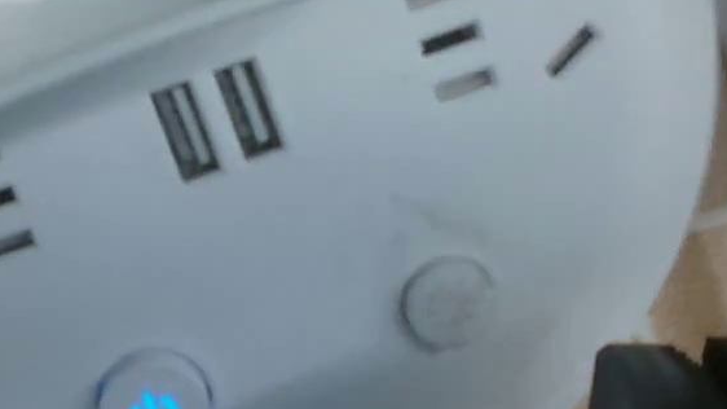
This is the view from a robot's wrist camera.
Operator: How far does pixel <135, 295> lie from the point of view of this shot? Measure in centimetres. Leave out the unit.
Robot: 15.1
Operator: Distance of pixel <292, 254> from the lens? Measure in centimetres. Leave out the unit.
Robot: 15.3
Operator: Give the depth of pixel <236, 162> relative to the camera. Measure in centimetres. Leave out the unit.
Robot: 14.8
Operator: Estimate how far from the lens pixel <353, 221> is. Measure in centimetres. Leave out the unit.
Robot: 15.4
